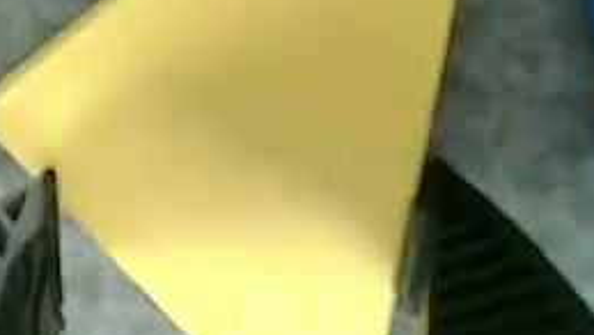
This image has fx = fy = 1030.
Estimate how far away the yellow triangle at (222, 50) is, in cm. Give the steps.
Actual size ≈ 3.8 cm
Opposite edges: (76, 21), (433, 93)
Size in pixels = √((433 - 76)² + (93 - 21)²) = 364 px
Distance from the camera = focal length · actual size / size in pixels = 1030 · 3.8 / 364 = 10.8 cm
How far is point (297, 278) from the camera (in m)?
0.12
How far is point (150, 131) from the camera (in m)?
0.11
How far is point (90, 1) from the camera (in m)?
0.11
